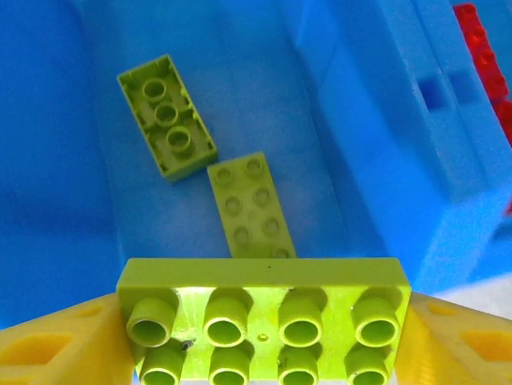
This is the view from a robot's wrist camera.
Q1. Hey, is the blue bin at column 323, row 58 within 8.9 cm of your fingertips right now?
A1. No

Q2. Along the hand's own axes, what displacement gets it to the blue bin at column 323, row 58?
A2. Right by 3.1 cm, up by 4.4 cm, forward by 12.4 cm

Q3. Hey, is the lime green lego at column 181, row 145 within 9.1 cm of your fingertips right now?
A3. No

